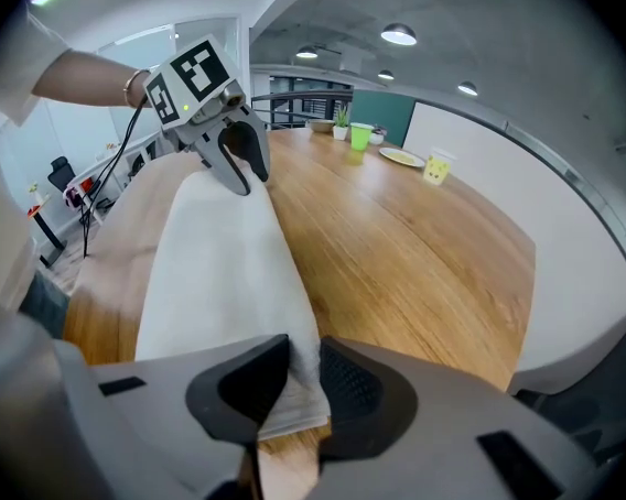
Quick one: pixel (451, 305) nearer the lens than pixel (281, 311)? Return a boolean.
False
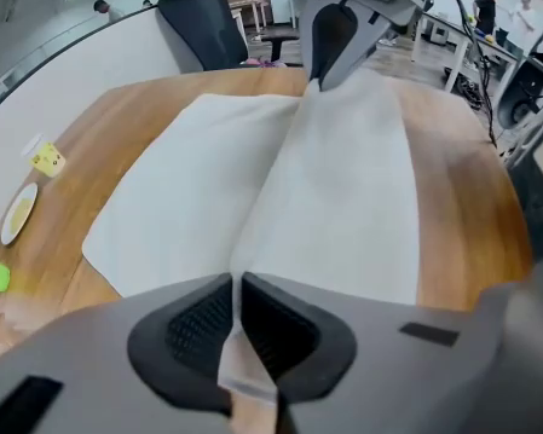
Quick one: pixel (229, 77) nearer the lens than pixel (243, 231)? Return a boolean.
False
